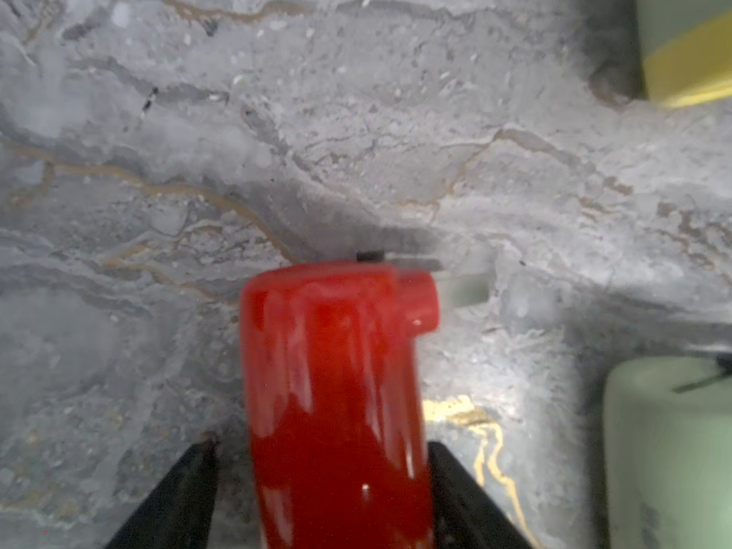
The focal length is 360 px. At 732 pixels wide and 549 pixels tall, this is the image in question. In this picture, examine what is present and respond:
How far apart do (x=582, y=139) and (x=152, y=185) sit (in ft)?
0.36

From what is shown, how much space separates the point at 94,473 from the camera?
9.0 cm

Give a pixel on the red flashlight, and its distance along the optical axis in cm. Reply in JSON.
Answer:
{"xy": [329, 380], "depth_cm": 6.6}

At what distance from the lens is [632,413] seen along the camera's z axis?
0.310 feet

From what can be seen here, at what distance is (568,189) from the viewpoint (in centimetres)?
10.2

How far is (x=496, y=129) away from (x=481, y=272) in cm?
3.4

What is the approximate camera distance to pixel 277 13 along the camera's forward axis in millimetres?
84

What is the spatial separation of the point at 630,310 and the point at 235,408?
10.9 centimetres

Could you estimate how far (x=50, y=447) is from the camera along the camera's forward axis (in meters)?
0.09

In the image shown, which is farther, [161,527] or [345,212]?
[345,212]

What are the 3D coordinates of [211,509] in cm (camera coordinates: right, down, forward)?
(-3.9, 5.5, 8.9)

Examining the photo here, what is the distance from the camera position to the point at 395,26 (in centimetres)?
8.9

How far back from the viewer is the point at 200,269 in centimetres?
8.9

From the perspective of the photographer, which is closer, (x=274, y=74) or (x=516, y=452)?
(x=274, y=74)

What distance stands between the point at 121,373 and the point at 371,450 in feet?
0.22

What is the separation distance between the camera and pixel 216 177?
0.09 meters

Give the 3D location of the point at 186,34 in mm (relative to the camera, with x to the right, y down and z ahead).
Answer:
(-44, -55, 81)

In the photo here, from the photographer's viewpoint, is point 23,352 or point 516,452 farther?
point 516,452
